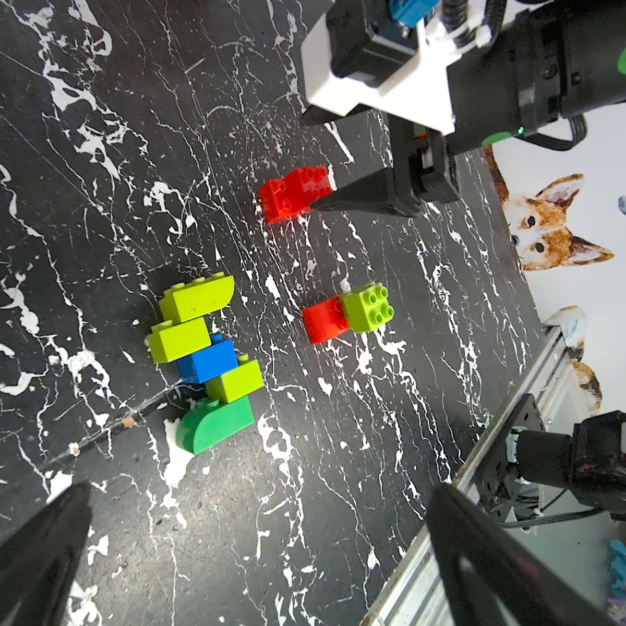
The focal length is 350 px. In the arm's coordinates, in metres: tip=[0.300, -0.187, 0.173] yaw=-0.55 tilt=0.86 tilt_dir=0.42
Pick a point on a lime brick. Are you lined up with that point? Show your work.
Lime brick: pixel (198, 298)
Spot straight below the gripper: (126, 437)
Gap right in the image ~ 0.031 m
Gap up in the image ~ 0.083 m
Image right, in the arm's axes = (cos(yaw), sin(yaw)) = (cos(-0.55), sin(-0.55)) = (0.853, -0.523)
Image up, in the arm's axes = (-sin(yaw), cos(yaw)) = (0.523, 0.853)
Move = gap right * image right + gap up * image up = 0.031 * (0.853, -0.523) + 0.083 * (0.523, 0.853) = (0.070, 0.055) m
Target = tip + move = (0.300, -0.187) + (0.070, 0.055) = (0.370, -0.132) m
Distance to move = sqrt(0.070**2 + 0.055**2) = 0.089 m
Lined up (within 0.02 m)? 0.089 >= 0.02, so no
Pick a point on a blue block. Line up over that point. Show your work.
Blue block: pixel (212, 361)
Spot straight below the gripper: (126, 437)
Gap right in the image ~ 0.044 m
Gap up in the image ~ 0.045 m
Image right, in the arm's axes = (cos(yaw), sin(yaw)) = (cos(-0.55), sin(-0.55)) = (0.853, -0.523)
Image up, in the arm's axes = (-sin(yaw), cos(yaw)) = (0.523, 0.853)
Move = gap right * image right + gap up * image up = 0.044 * (0.853, -0.523) + 0.045 * (0.523, 0.853) = (0.061, 0.015) m
Target = tip + move = (0.300, -0.187) + (0.061, 0.015) = (0.361, -0.172) m
Distance to move = sqrt(0.061**2 + 0.015**2) = 0.063 m
Already lined up (within 0.02 m)? 0.063 >= 0.02, so no
